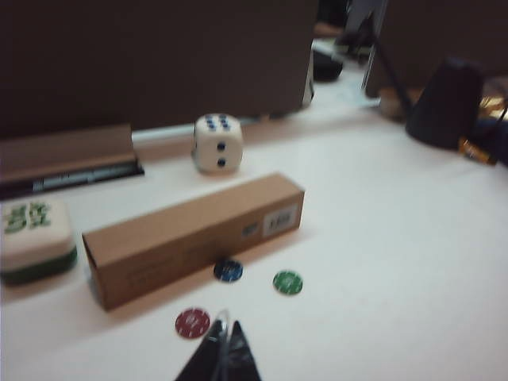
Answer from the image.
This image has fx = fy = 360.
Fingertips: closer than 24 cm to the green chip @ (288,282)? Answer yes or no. no
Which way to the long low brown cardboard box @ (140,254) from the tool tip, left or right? left
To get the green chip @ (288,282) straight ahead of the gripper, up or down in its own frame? down
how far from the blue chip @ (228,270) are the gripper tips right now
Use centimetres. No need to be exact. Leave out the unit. 39
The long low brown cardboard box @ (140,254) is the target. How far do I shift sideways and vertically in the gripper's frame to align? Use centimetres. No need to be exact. 13 to the left, 18 down
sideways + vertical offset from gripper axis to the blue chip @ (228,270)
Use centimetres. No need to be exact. 4 to the left, 24 down
